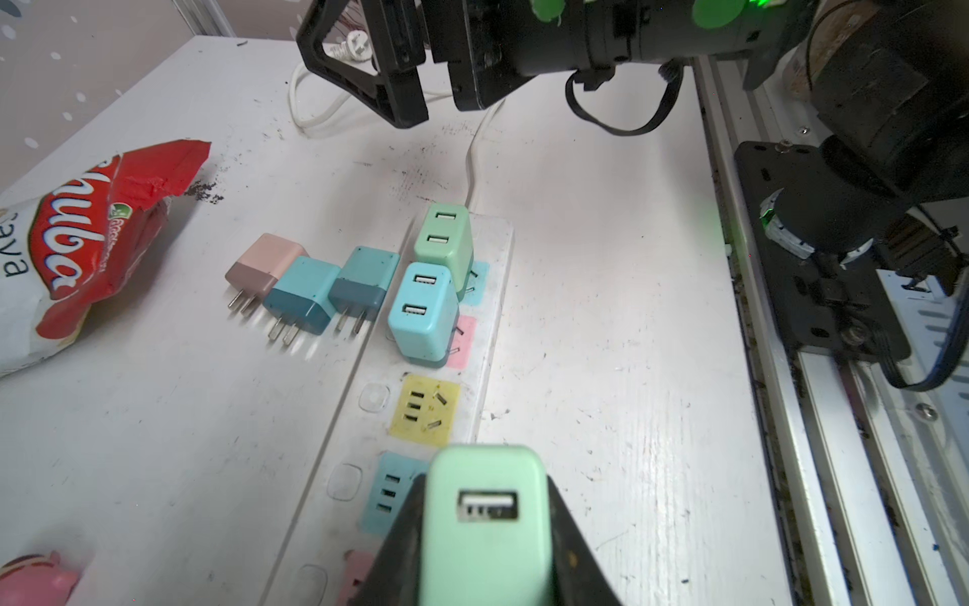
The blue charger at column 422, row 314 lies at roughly 174 millimetres from the camera.
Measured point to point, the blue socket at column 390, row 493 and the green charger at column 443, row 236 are 131 millimetres apart.
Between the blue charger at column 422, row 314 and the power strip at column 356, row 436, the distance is 76 millimetres.
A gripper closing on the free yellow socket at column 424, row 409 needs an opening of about 33 millimetres.
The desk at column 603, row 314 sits 252 millimetres from the camera.
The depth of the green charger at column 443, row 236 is 197 millimetres.
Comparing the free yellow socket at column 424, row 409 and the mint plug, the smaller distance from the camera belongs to the mint plug.
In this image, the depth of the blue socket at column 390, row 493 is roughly 175 millimetres.
